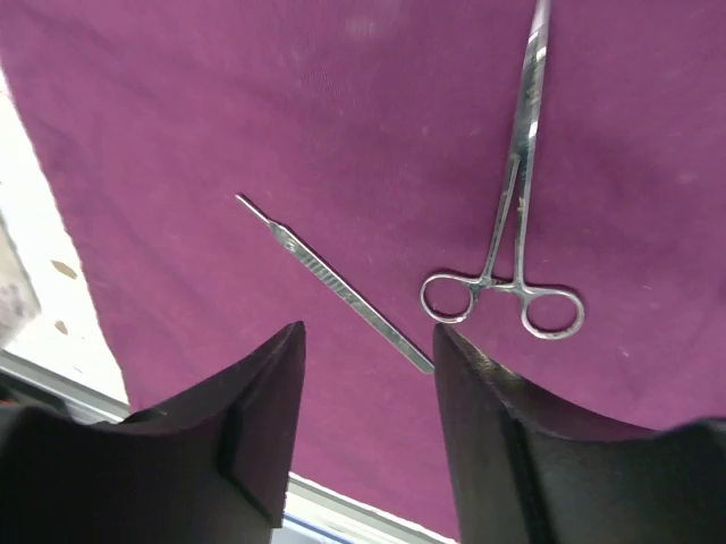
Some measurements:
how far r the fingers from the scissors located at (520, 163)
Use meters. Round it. approx 0.07 meters
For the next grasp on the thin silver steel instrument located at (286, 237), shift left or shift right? Easy: left.
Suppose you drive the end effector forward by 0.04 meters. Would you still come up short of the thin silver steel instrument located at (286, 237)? Yep.
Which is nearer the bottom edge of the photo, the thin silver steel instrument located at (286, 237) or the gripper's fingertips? The gripper's fingertips are nearer the bottom of the photo than the thin silver steel instrument located at (286, 237).
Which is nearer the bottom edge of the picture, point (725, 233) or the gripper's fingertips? The gripper's fingertips are nearer the bottom of the picture than point (725, 233).
